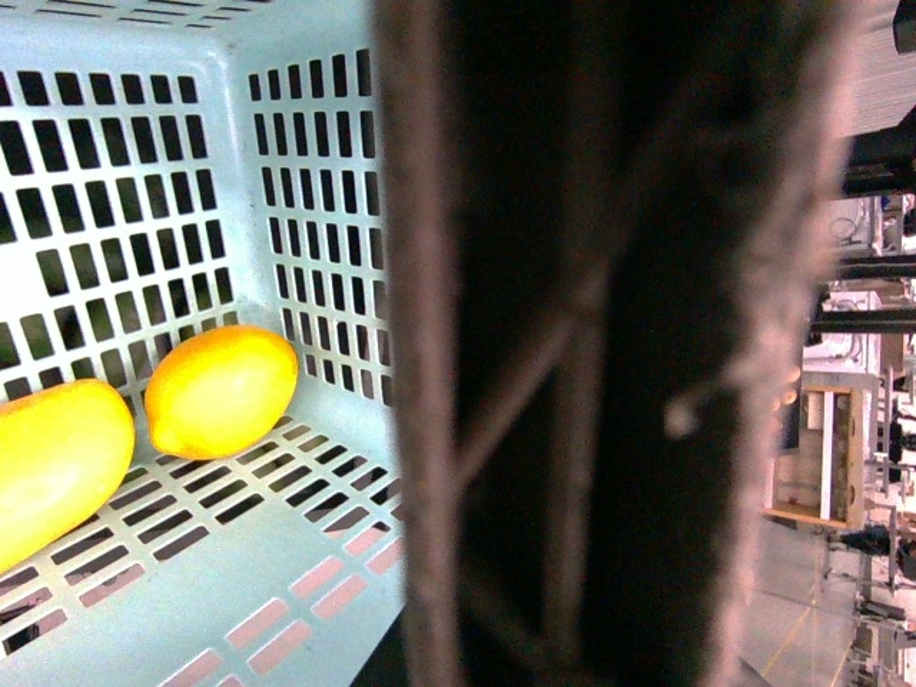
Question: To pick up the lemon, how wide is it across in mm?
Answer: 77

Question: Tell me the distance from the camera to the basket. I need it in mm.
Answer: 256

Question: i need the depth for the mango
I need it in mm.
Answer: 237

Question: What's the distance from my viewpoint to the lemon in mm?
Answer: 286

